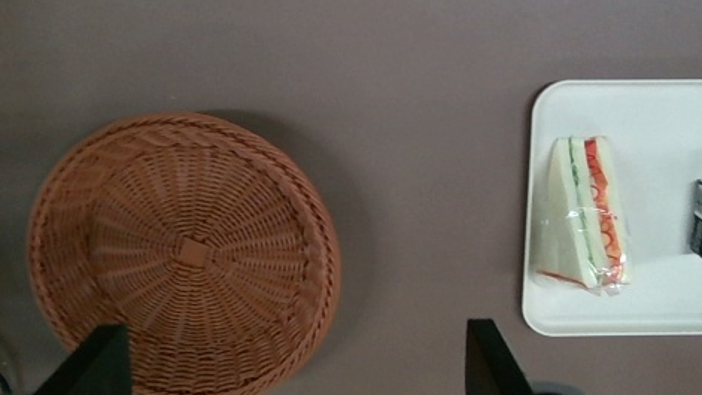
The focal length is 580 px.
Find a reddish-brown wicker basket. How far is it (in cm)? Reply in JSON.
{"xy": [179, 230], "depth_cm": 56.8}
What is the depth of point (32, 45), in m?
0.545
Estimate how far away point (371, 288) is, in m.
0.596
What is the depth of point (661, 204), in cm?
57.4
